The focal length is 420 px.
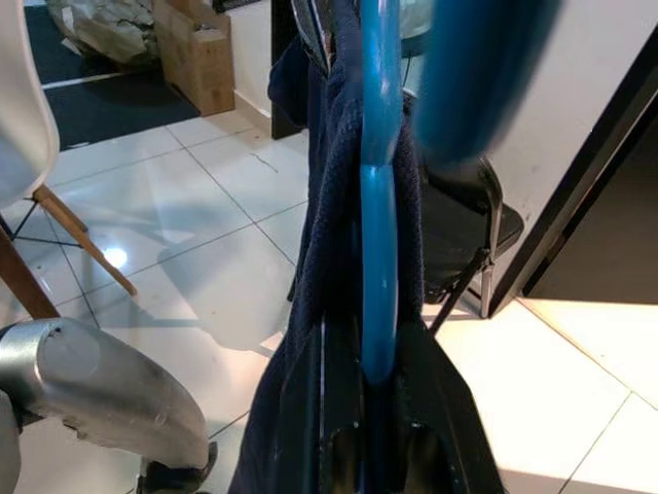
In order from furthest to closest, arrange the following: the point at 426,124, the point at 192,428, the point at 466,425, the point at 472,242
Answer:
the point at 472,242 → the point at 192,428 → the point at 426,124 → the point at 466,425

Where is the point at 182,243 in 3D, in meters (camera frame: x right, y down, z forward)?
(-0.461, 0.017, 1.333)

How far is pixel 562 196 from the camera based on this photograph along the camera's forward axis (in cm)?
90.4

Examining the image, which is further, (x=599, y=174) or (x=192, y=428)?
(x=599, y=174)

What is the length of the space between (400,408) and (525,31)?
63mm

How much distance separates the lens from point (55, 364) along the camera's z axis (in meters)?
0.334

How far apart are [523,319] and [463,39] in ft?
4.022

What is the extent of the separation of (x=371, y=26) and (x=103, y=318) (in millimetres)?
1230

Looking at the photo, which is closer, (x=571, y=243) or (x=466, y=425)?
(x=466, y=425)

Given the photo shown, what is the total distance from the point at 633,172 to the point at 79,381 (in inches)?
41.89

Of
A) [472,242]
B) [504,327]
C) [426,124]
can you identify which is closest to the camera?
[426,124]

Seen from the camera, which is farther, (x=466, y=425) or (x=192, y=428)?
(x=192, y=428)

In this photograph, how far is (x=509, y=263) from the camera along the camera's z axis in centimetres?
103.2

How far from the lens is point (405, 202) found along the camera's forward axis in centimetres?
8.6

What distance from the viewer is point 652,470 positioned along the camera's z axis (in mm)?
865

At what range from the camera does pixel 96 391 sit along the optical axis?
0.361 m

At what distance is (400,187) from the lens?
3.35 inches

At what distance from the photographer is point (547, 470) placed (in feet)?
2.836

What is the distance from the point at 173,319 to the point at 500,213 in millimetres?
860

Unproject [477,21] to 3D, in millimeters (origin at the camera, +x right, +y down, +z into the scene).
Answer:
(25, -36, 68)

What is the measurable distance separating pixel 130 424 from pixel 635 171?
3.422 feet

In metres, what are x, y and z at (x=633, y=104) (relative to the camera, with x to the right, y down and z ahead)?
(0.590, -0.254, 0.790)

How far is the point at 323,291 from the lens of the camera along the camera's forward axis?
0.084m
